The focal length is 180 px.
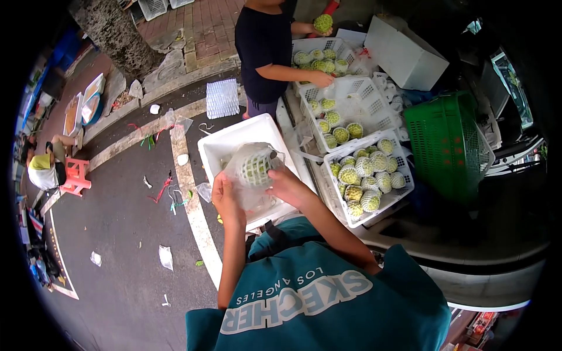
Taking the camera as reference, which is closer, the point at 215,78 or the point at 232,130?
the point at 232,130

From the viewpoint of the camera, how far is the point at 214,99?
139.8 cm

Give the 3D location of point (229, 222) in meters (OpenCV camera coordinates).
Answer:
(-0.110, 0.097, 0.325)

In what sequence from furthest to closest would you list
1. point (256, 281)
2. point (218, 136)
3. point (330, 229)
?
point (218, 136) → point (330, 229) → point (256, 281)

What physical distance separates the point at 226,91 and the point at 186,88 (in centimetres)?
39.1

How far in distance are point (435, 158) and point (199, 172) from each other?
5.192 feet

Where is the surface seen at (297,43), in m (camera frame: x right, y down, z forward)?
(0.063, -0.771, 0.872)

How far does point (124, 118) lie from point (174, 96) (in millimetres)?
663

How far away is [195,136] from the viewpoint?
1333 millimetres

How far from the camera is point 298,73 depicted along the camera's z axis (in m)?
0.625

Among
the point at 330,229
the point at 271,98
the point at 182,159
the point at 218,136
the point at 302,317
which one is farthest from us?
the point at 182,159

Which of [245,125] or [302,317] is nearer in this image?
[302,317]

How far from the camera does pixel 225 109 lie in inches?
55.23

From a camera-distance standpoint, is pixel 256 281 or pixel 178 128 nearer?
pixel 256 281

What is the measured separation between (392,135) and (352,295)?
2.932 feet

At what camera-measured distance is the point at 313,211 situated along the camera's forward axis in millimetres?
375

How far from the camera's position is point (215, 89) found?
1411mm

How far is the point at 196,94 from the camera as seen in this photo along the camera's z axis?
1369 millimetres

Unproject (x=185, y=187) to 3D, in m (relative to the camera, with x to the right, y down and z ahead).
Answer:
(-0.806, 0.121, 1.261)

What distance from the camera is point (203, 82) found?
53.21 inches

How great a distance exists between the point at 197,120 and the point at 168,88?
0.461 metres

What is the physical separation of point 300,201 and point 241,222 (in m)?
0.129

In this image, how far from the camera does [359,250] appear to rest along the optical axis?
0.356m
